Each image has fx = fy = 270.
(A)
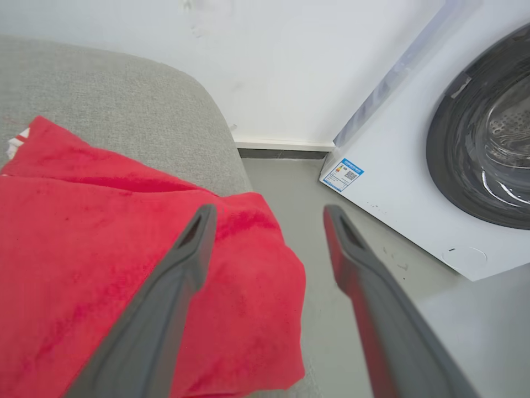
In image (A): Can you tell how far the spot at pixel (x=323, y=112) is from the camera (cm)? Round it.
73 cm.
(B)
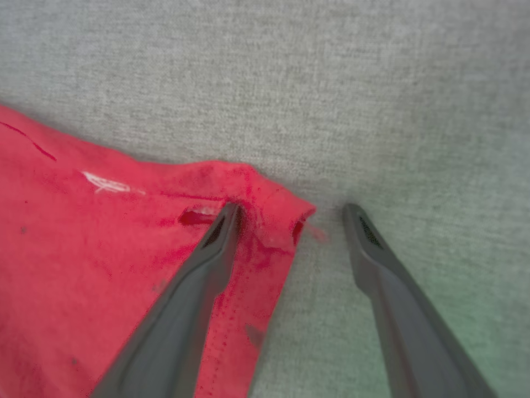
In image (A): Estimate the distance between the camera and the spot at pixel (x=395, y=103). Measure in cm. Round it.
63 cm.
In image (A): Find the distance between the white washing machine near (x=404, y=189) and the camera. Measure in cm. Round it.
77 cm.
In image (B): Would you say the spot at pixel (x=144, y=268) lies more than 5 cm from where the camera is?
Yes.
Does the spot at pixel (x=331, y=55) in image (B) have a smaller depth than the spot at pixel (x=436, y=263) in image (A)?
Yes.
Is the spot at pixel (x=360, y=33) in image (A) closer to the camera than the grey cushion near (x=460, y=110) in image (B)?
No.
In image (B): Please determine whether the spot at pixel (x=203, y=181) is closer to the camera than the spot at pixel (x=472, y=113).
No.
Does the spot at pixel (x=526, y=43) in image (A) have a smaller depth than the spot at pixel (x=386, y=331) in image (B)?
No.
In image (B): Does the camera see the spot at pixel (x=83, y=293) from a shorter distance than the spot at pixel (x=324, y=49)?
No.
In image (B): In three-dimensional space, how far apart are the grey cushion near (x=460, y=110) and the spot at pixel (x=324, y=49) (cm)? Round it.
5 cm.
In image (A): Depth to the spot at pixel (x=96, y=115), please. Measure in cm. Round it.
23 cm.
